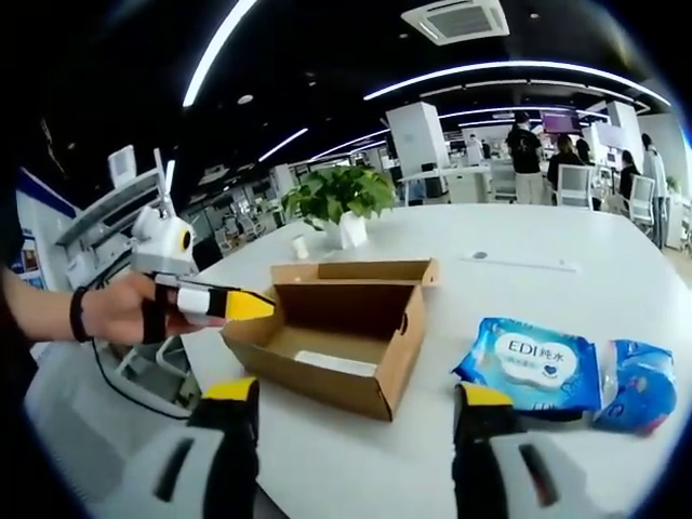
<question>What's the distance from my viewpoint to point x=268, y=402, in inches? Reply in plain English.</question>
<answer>The depth of point x=268, y=402 is 11.0 in.</answer>
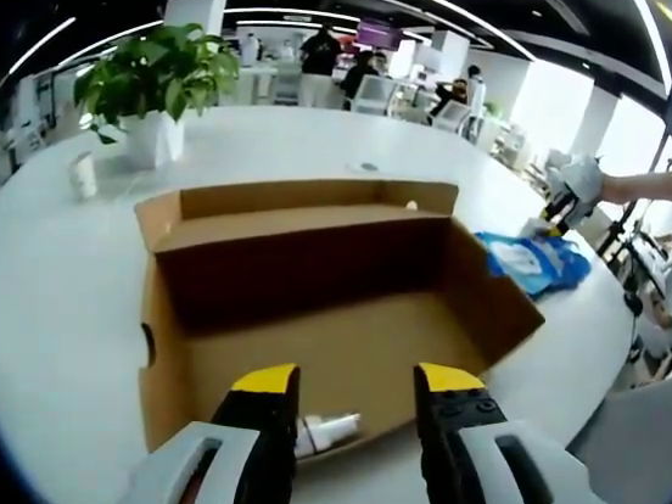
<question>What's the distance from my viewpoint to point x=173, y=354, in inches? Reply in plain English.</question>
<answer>The depth of point x=173, y=354 is 6.0 in.</answer>
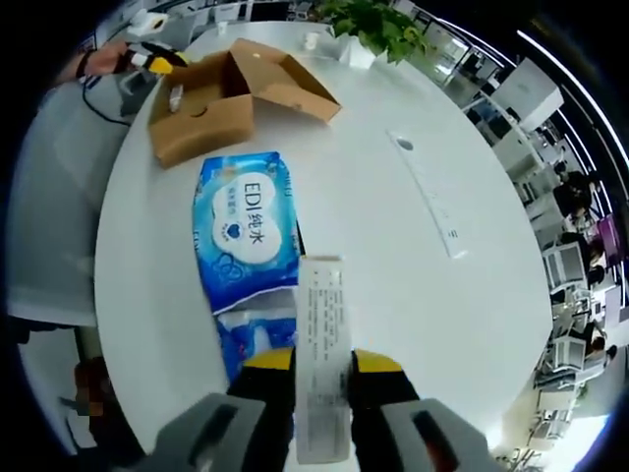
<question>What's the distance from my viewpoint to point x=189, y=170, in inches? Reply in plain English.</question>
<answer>The depth of point x=189, y=170 is 9.6 in.</answer>
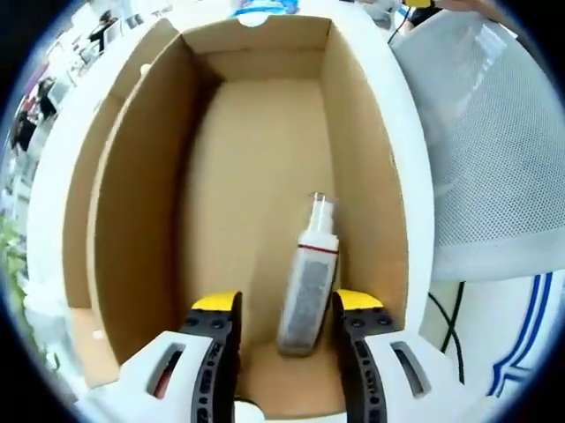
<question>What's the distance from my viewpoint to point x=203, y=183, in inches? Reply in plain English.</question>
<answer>The depth of point x=203, y=183 is 6.1 in.</answer>
